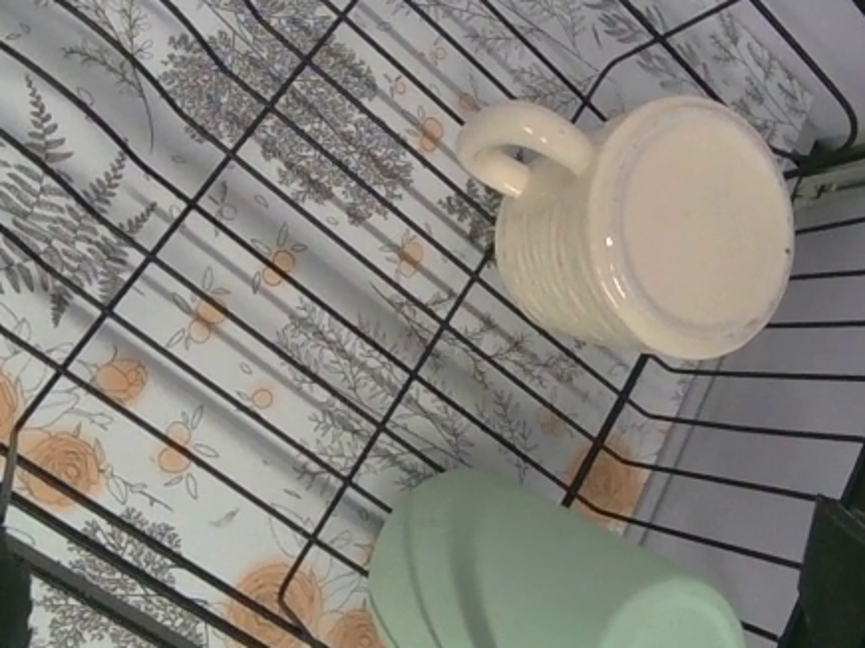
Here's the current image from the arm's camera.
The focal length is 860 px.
If I rotate the picture 270 degrees clockwise, is the gripper below or above the cream mug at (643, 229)? -> Below
If y counts upward from the bottom of the image, does min(y of the cream mug, y of the mint green cup) equal the y of the cream mug? -> No
